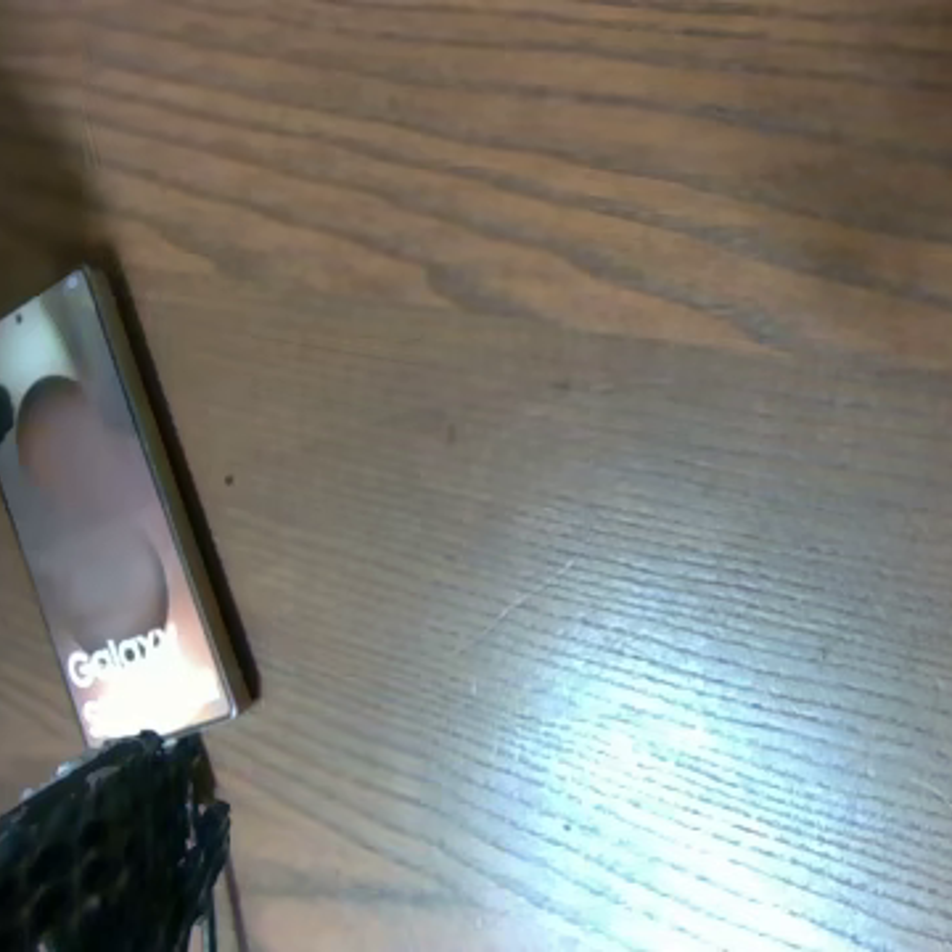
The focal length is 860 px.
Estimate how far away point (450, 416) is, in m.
0.258
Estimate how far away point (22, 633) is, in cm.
32.8
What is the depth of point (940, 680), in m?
0.218
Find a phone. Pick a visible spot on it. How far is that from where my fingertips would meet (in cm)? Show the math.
Where the fingertips would meet: pixel (579, 787), depth ≈ 9.5 cm
Phone: pixel (93, 498), depth ≈ 29.9 cm
Ahead = object depth - fingertip depth = 29.9 - 9.5 = 20.4 cm
Right of the fingertips ≈ -17.1 cm
Down from the fingertips ≈ -2.6 cm
Total distance = sqrt(ahead^2 + right^2 + down^2) = sqrt(20.4^2 + (-17.1)^2 + (-2.6)^2) = 26.7 cm
